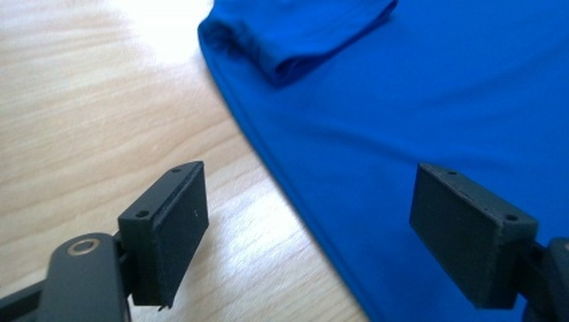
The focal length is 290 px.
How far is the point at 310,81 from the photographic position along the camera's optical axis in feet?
0.52

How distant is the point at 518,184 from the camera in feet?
0.45

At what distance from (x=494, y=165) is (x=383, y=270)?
0.08 metres

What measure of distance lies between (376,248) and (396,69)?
0.11 m

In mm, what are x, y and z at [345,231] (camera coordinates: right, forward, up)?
(25, 118, -28)

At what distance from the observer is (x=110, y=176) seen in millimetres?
123

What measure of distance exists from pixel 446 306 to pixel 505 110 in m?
0.12

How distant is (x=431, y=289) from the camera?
10.8 cm

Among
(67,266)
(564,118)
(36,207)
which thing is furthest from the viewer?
(564,118)

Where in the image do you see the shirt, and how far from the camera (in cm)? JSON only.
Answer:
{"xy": [415, 121], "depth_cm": 15.2}

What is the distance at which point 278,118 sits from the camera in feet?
0.47

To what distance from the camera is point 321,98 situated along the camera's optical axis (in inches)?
6.05

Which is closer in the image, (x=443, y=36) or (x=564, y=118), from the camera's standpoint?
(x=564, y=118)

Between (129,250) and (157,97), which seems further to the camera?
(157,97)

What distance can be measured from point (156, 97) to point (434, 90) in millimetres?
151

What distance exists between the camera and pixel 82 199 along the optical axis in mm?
116

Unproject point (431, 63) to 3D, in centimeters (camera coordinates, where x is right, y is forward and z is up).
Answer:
(9.0, 17.7, 6.0)

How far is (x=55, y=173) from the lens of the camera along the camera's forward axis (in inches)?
4.77
